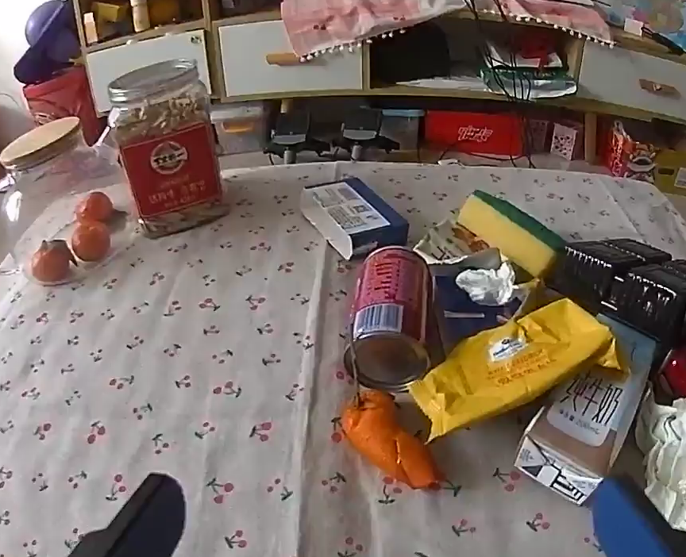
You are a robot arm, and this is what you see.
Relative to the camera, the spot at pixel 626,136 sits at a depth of 44 inches.
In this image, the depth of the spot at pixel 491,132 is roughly 50 inches.
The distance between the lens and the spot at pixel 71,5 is 42 inches.
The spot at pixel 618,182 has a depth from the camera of 20 inches.
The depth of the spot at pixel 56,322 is 14 inches.
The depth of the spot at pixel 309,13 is 42 inches.
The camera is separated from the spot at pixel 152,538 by 3 inches.
